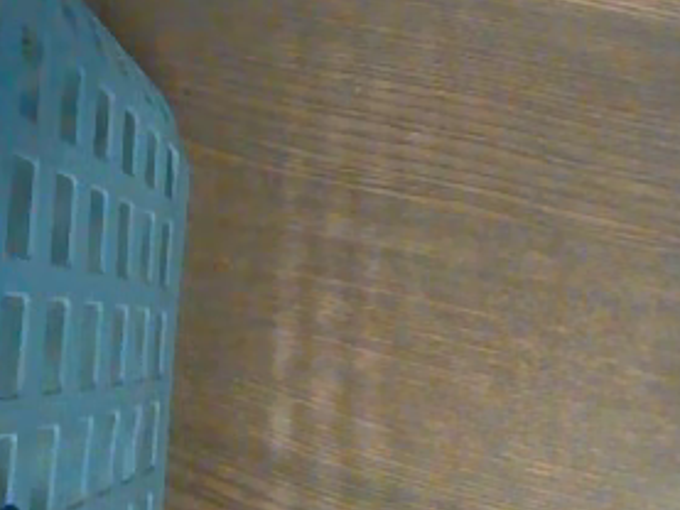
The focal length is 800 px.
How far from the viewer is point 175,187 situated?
375 mm

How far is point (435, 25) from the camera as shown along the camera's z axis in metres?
0.38

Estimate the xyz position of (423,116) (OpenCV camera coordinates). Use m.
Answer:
(0.040, -0.065, 0.375)

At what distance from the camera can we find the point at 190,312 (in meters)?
0.39

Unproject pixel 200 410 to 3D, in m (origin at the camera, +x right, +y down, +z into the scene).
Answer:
(-0.064, 0.073, 0.380)

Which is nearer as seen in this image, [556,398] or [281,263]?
[556,398]

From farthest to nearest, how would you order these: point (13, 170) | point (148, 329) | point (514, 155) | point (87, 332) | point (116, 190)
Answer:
1. point (514, 155)
2. point (148, 329)
3. point (116, 190)
4. point (87, 332)
5. point (13, 170)

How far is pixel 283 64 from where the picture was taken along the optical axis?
1.288 feet

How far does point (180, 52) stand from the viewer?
40.5 centimetres

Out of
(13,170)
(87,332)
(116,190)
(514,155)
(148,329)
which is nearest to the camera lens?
(13,170)

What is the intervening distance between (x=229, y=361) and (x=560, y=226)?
0.17 meters

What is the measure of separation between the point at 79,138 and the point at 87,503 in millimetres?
121

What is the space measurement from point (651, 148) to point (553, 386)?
0.12 metres

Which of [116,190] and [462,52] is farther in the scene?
[462,52]

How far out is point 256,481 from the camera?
0.37 m

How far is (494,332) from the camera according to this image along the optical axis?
1.165 feet

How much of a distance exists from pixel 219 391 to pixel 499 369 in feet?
0.43

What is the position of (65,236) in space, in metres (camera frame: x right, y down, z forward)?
(-0.083, -0.006, 0.254)

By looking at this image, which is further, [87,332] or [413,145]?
[413,145]

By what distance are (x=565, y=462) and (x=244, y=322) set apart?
160 millimetres

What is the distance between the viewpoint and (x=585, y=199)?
1.160ft

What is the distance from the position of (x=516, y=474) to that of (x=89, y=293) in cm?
19.5

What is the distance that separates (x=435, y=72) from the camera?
1.233ft
